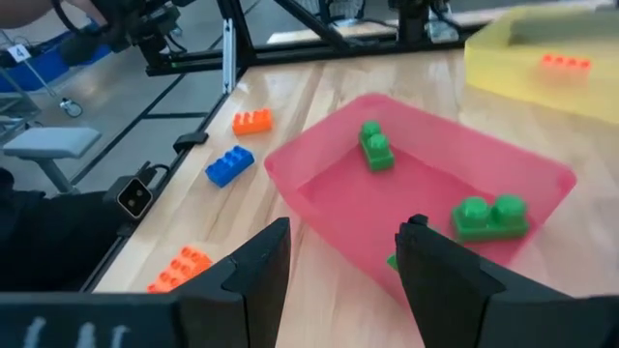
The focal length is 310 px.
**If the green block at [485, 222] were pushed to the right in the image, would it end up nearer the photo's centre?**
No

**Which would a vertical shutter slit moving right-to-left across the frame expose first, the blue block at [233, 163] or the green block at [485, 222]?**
The green block

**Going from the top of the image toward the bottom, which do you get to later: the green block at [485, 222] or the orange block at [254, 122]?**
The green block

